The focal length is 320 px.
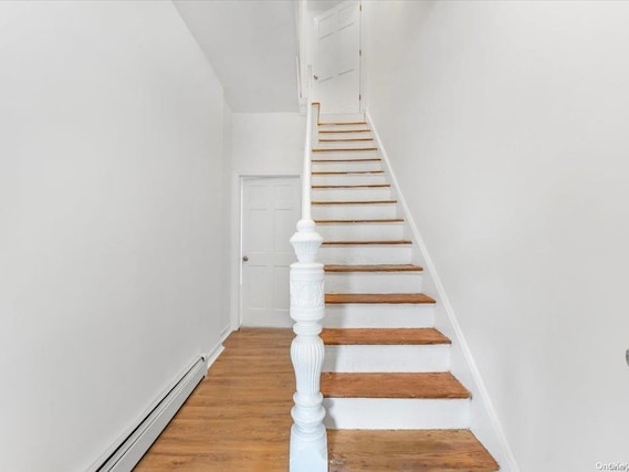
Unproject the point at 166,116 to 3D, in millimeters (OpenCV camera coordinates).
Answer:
(-932, -749, 2001)

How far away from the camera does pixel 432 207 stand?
2.11 meters

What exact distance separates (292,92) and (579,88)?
2875 mm

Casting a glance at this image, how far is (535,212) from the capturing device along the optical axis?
44.6 inches

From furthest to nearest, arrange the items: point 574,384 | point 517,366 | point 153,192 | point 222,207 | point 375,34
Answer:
point 375,34, point 222,207, point 153,192, point 517,366, point 574,384

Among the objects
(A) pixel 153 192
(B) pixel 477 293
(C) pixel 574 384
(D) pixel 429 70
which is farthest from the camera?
(D) pixel 429 70

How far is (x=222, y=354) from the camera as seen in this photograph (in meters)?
3.00

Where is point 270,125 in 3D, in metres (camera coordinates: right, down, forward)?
(-0.53, -1.32, 3.85)

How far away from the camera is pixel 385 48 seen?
11.6 feet

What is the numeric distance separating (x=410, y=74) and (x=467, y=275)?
1.78 meters

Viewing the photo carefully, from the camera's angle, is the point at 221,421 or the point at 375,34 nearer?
the point at 221,421

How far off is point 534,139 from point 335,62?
4.70 m

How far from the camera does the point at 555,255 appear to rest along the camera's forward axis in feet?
3.43

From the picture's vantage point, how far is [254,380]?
2412 millimetres

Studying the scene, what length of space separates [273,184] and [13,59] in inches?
118

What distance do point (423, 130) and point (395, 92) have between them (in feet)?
3.34

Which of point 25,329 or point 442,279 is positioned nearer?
point 25,329

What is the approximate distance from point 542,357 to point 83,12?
212cm

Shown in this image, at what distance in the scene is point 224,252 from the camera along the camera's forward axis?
3.47 meters

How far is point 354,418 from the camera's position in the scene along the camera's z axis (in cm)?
151

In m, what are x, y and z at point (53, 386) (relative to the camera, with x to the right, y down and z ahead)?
(-0.90, 0.52, 1.08)

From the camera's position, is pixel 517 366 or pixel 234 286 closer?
pixel 517 366

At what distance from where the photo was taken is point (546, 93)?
3.55ft
